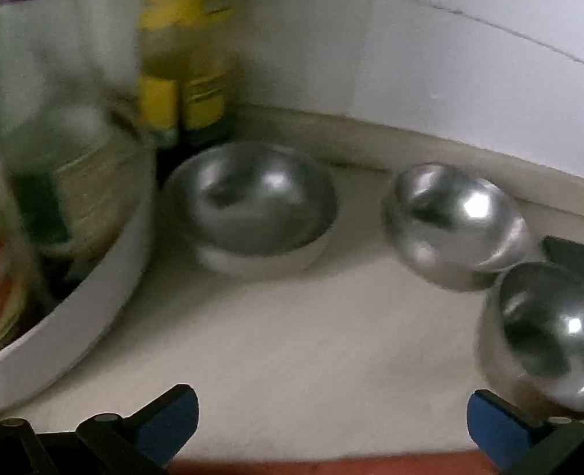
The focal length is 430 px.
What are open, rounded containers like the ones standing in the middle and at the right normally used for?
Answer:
Holding food or drink
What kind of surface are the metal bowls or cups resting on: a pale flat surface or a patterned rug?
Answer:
They are resting on a pale flat surface.
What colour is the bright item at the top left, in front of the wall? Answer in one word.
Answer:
Yellow
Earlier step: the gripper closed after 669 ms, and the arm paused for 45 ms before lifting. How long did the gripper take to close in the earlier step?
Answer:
The gripper took 669 ms to close.
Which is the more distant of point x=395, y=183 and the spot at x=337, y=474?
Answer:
point x=395, y=183
